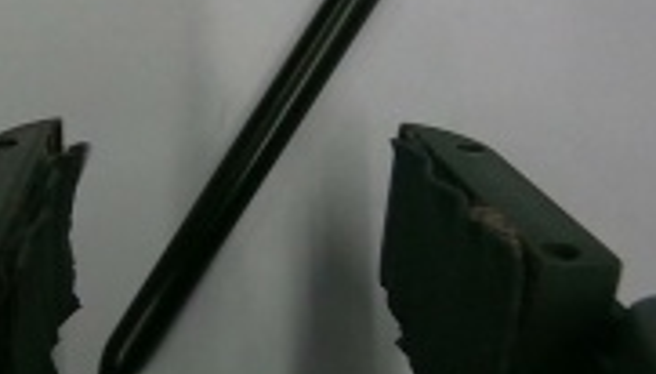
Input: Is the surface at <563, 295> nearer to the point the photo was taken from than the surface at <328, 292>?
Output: yep
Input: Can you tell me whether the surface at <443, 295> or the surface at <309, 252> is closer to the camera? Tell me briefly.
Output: The surface at <443, 295> is nearer.
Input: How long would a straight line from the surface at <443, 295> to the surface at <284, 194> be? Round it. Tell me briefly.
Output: About 5 centimetres, straight-line.
